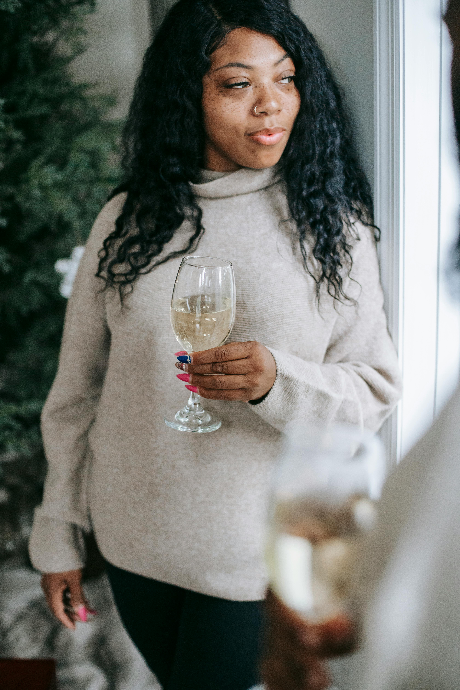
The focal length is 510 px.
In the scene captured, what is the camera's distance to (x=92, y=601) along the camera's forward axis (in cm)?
194

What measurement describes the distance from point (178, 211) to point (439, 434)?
76 centimetres

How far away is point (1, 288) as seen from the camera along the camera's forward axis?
5.90ft

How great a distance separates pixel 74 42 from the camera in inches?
62.0

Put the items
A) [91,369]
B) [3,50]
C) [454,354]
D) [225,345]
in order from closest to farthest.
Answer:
[225,345], [454,354], [91,369], [3,50]

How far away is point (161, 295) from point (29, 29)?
1173 mm

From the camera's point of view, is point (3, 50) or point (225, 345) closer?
point (225, 345)

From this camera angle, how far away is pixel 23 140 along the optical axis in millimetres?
1697

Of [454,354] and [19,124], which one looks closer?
[454,354]

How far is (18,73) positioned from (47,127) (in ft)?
0.57

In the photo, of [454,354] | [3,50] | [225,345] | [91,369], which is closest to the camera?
[225,345]

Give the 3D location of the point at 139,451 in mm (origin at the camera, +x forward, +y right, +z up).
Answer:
(973, -172, -202)

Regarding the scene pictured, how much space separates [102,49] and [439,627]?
1974mm

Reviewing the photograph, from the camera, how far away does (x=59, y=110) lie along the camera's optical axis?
1.74 m

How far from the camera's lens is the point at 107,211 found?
41.8 inches

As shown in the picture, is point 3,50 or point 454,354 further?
point 3,50

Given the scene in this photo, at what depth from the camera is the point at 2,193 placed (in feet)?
5.41

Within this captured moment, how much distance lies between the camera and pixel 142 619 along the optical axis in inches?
40.4

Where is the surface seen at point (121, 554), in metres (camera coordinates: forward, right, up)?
(1.01, -0.21, -0.41)

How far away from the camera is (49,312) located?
6.12ft

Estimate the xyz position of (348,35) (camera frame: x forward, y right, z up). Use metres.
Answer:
(0.86, 0.20, 0.52)

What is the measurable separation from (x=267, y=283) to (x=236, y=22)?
0.42m

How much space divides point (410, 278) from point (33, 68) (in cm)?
140
